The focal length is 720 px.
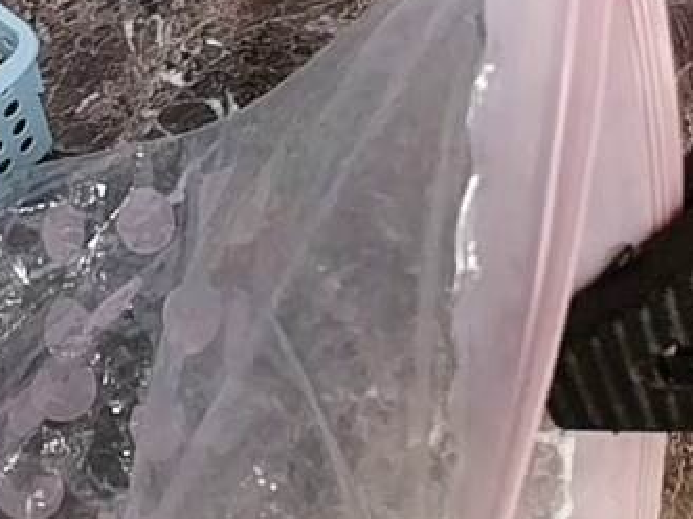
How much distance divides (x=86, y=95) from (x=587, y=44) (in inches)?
12.76

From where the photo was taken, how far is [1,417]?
10.99 inches

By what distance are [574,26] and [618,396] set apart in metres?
0.047

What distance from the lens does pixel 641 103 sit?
0.076 metres

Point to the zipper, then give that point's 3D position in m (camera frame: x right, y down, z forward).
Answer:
(557,250), at (0.024, -0.001, 0.079)

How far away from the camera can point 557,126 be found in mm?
77

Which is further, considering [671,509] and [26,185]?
[26,185]

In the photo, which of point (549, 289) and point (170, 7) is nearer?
point (549, 289)

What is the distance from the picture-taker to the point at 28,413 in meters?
0.281

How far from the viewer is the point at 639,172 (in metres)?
0.080

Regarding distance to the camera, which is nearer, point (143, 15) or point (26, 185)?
point (26, 185)

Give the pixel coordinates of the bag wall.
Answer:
(254, 335)

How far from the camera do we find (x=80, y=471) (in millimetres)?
275

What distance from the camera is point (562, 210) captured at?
7.8cm

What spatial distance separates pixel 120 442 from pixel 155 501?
0.029 metres

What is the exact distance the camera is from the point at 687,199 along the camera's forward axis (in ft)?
0.269

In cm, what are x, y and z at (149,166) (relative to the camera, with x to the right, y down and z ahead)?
(-9.4, -4.4, 33.3)

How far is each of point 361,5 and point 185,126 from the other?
0.127 m

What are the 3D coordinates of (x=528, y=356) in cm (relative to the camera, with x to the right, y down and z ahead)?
(2.1, 1.1, 8.1)
